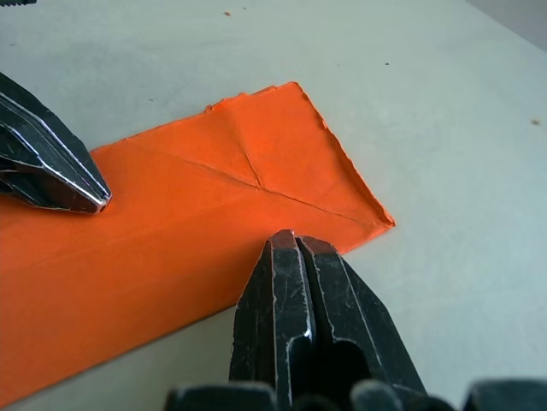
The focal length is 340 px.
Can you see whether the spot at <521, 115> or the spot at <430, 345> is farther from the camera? The spot at <521, 115>.
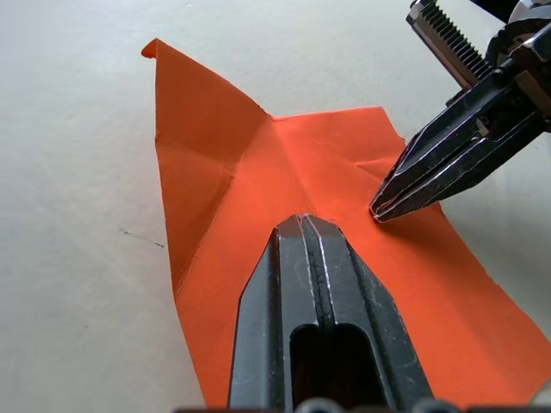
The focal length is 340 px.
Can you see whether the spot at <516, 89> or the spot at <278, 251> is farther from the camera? The spot at <516, 89>.
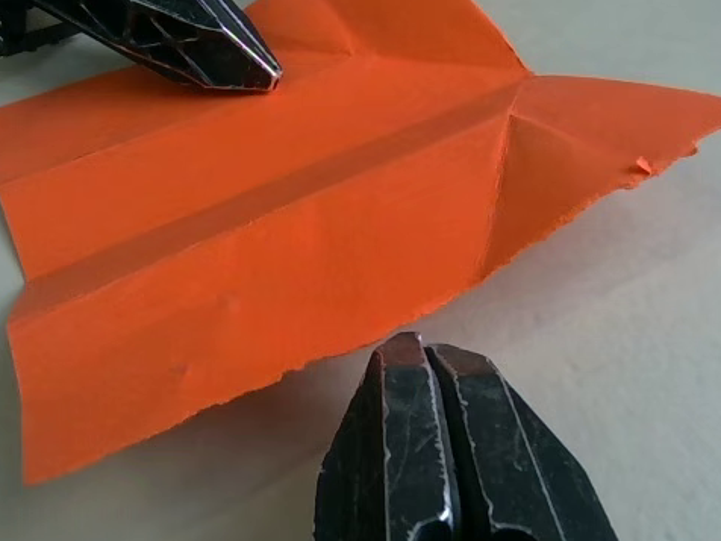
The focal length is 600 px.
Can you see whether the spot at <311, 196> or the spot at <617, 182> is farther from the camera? The spot at <311, 196>.
